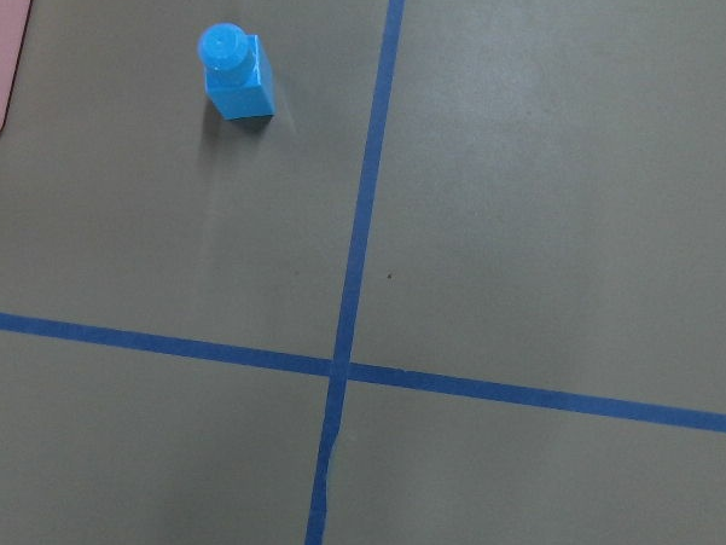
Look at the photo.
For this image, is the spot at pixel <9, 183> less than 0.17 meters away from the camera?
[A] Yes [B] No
B
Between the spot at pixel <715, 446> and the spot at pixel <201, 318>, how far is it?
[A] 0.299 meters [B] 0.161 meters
A
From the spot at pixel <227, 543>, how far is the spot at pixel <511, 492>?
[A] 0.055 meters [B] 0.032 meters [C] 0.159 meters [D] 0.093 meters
C
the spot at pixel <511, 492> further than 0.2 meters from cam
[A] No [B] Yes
B
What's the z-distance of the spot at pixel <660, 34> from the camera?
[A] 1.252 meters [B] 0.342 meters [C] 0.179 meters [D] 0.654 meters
B
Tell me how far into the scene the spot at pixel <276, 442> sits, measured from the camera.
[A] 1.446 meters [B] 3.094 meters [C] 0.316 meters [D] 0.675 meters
C
